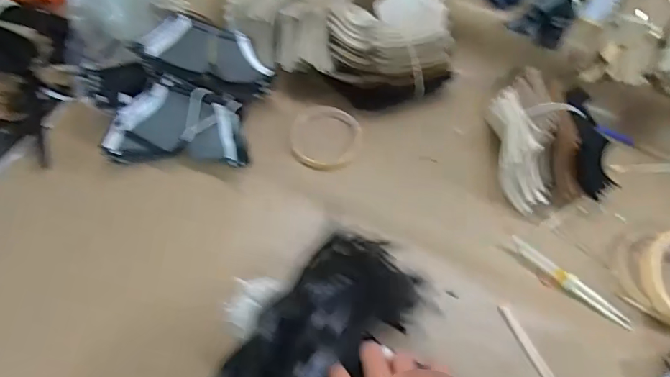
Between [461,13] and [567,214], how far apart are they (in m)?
0.29

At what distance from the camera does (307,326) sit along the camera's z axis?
0.39 metres

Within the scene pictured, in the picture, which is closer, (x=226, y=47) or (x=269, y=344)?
(x=269, y=344)

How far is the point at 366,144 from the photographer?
56.1 cm

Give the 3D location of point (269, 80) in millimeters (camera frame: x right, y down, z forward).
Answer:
(-81, -132, 584)

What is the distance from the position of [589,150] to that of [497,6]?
0.23 m

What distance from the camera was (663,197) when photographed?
56.5 cm

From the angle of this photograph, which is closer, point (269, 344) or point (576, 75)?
point (269, 344)

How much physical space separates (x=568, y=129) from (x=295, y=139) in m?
0.30

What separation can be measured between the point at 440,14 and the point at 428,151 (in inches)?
7.07

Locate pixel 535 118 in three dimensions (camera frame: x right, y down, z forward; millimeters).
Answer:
(216, -75, 512)

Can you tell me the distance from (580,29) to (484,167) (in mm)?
221

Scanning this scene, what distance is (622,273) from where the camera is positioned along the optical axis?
497 millimetres

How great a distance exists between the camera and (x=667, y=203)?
0.56 metres

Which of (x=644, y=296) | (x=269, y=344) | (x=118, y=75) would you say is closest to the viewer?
(x=269, y=344)

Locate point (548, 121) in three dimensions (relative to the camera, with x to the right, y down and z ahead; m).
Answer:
(0.226, -0.071, 0.507)

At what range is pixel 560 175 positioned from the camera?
1.663 ft

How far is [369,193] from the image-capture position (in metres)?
0.54

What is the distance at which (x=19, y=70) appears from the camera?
0.52 metres

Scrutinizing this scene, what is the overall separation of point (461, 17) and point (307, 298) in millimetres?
425

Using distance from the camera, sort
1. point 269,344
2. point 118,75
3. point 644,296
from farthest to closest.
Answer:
point 118,75 → point 644,296 → point 269,344

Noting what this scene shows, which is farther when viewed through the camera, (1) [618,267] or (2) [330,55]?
(2) [330,55]

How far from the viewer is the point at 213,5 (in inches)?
24.41
